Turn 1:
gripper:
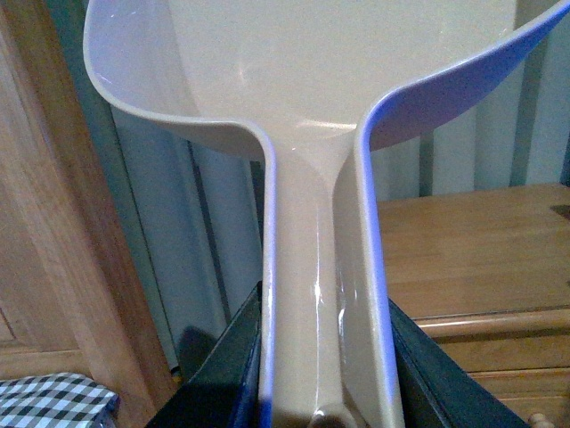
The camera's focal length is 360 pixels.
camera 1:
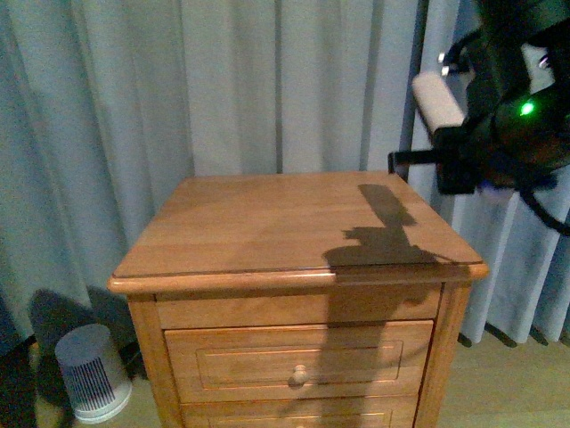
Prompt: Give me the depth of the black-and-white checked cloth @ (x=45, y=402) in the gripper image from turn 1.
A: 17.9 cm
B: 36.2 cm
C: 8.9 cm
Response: B: 36.2 cm

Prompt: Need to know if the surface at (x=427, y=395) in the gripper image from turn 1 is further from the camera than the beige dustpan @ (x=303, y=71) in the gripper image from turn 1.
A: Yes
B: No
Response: B: No

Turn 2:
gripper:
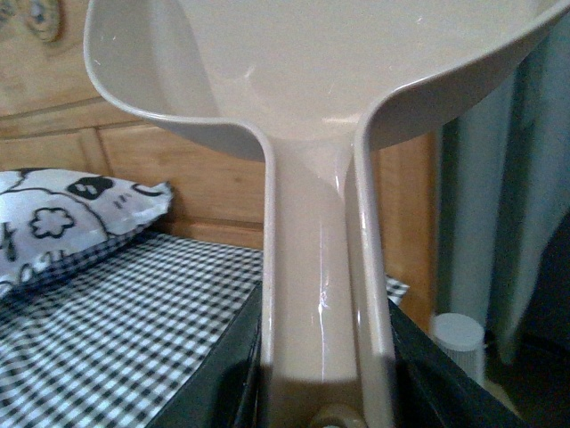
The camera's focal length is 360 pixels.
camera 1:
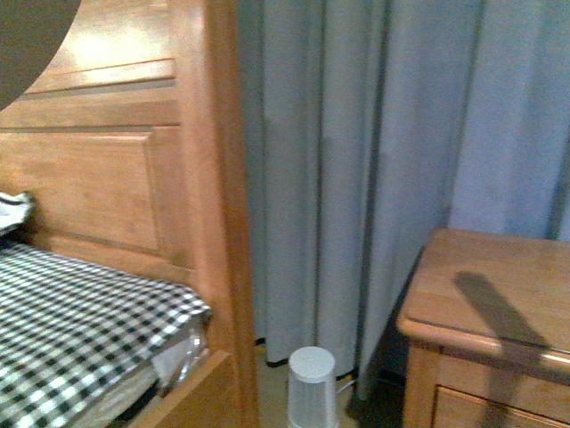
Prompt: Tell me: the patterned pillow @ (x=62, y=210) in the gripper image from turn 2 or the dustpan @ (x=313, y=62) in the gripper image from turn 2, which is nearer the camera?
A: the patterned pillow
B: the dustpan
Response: B: the dustpan

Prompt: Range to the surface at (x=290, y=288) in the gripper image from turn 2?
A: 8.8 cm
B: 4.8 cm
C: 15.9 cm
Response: A: 8.8 cm

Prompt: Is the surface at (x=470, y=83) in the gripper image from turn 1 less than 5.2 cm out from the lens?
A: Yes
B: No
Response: B: No

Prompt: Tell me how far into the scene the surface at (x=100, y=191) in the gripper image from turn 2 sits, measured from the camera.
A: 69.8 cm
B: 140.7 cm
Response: A: 69.8 cm

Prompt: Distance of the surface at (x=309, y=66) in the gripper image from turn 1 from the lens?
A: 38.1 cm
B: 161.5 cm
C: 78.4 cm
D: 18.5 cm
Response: D: 18.5 cm

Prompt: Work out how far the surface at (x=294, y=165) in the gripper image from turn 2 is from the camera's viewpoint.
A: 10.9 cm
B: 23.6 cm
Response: A: 10.9 cm

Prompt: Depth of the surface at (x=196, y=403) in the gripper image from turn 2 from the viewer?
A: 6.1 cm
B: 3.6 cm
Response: A: 6.1 cm

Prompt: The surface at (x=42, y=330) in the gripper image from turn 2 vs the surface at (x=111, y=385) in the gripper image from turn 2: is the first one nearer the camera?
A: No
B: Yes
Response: A: No

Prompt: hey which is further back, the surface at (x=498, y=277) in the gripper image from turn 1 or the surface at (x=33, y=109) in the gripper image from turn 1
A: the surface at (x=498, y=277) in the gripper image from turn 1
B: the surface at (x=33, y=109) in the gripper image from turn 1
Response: A: the surface at (x=498, y=277) in the gripper image from turn 1

